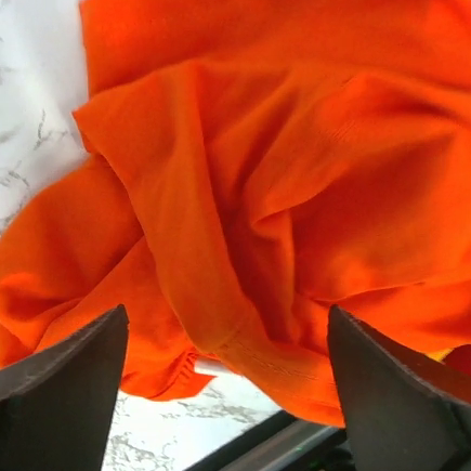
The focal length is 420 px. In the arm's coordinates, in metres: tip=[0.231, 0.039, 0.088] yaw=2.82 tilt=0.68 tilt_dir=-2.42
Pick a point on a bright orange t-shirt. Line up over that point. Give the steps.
Bright orange t-shirt: at (302, 156)
Going straight down, the gripper lands at: (226, 318)
Error right in the picture ≈ 0.028 m
Error up in the picture ≈ 0.055 m
Picture right, in the arm's axes = (cos(yaw), sin(yaw)) = (cos(2.82), sin(2.82)) = (-0.949, 0.316)
Picture up, in the arm's axes = (-sin(yaw), cos(yaw)) = (-0.316, -0.949)
Move = error right × picture right + error up × picture up = 0.028 × (-0.949, 0.316) + 0.055 × (-0.316, -0.949) = (-0.044, -0.043) m
Goal = tip + move = (0.231, 0.039) + (-0.044, -0.043) = (0.187, -0.004) m
Distance to move = √((-0.044)² + (-0.043)²) = 0.062 m
Already lined up (within 0.02 m)? 0.062 ≥ 0.02, so no
